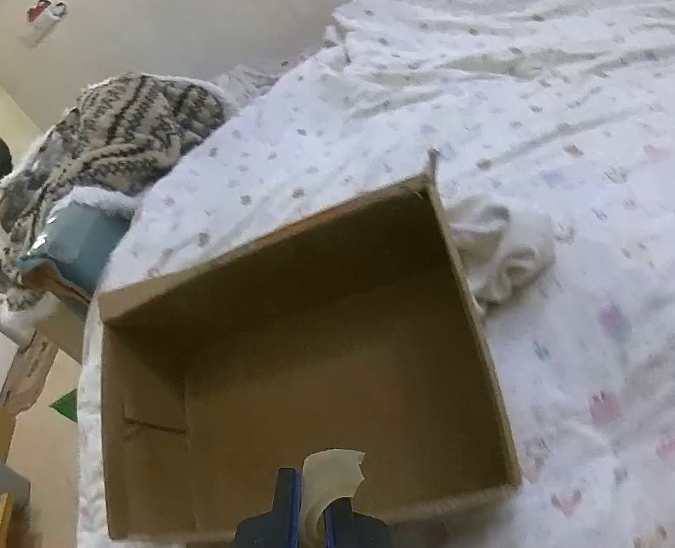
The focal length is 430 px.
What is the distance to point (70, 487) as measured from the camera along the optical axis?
1168 millimetres

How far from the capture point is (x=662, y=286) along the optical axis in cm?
27.9

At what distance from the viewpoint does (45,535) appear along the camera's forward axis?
1.061 m

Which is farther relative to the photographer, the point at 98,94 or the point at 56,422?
the point at 56,422

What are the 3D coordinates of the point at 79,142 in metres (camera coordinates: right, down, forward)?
(-0.580, -0.340, 0.849)

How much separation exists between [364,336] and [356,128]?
0.541 metres

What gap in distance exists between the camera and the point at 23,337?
2.365 meters

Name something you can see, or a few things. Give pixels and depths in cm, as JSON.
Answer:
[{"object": "open brown cardboard box", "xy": [148, 308], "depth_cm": 32.2}]

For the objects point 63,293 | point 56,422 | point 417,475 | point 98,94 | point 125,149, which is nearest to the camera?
point 417,475

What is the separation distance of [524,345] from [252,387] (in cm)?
23.2

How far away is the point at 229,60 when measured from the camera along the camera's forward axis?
152.2cm

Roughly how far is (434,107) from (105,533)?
0.756 metres

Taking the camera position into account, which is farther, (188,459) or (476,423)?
(188,459)

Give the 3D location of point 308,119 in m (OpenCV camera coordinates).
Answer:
(-0.060, -0.350, 0.924)

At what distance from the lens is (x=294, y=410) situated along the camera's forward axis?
1.108 ft

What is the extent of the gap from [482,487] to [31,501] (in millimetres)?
1777

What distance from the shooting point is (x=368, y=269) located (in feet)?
1.091

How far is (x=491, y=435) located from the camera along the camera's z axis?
26.8 cm
